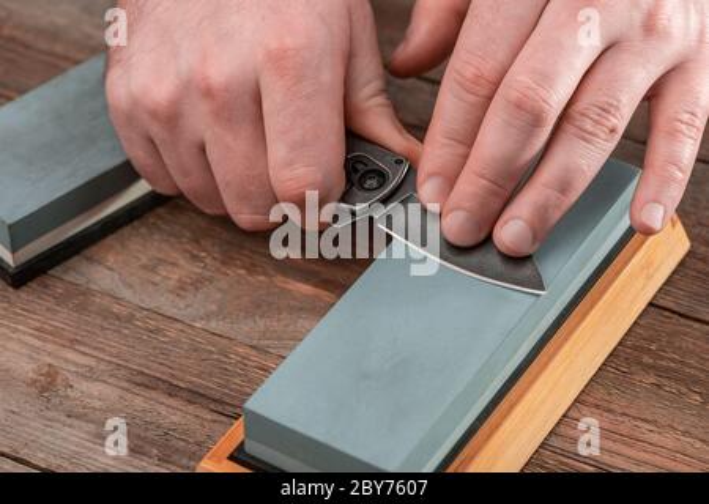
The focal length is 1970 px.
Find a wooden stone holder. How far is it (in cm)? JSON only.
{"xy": [552, 359], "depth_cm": 73.0}
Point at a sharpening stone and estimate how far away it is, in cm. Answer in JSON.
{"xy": [427, 353], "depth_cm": 68.9}
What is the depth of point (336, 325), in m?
0.699
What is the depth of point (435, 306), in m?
0.706
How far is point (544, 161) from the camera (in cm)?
71.4
